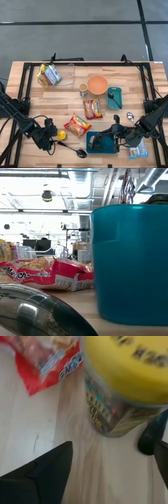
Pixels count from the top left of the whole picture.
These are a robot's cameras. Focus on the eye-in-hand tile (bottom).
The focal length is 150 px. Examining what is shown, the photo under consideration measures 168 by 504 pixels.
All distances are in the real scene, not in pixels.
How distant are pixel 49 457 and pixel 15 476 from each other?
0.065ft

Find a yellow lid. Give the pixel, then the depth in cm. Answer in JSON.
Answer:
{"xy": [138, 382], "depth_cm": 4.3}

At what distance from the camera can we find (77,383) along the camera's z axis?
16.1 centimetres

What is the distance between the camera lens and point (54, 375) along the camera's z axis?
5.00 inches

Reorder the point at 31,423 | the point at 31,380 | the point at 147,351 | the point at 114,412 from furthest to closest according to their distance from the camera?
the point at 31,423
the point at 31,380
the point at 114,412
the point at 147,351

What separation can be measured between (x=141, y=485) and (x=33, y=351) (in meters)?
0.148

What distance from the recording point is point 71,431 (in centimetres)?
14.9

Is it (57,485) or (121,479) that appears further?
(121,479)

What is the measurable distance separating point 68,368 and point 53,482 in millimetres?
99

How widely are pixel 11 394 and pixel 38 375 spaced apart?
55 millimetres

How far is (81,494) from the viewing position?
13.5 centimetres

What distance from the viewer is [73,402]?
15.6cm

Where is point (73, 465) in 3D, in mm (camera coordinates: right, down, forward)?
(-9, 42, 141)

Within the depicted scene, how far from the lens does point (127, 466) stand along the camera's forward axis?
0.139 metres

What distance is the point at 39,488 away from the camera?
0.062 meters

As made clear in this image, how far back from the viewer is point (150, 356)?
0.041 meters

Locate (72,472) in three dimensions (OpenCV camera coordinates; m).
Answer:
(-0.010, 0.049, 0.140)

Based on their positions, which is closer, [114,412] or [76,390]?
[114,412]
